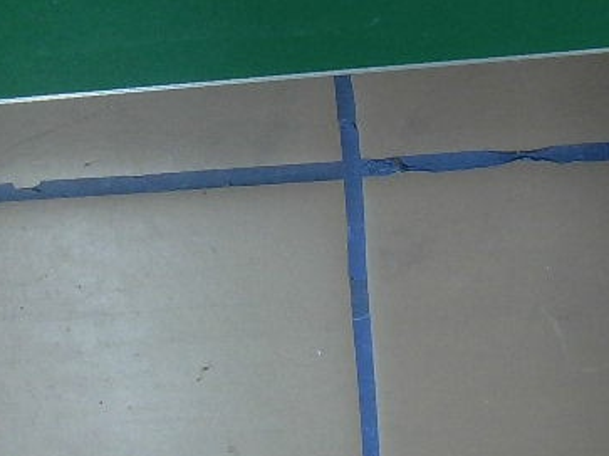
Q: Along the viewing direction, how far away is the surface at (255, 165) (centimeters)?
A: 44.2 centimeters.
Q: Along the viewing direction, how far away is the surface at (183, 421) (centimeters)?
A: 47.0 centimeters.
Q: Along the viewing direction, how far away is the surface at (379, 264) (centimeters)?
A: 44.1 centimeters.
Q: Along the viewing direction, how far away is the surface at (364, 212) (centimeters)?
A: 43.8 centimeters.
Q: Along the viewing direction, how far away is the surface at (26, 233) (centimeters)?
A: 46.4 centimeters.
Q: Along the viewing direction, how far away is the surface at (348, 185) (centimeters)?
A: 43.7 centimeters.
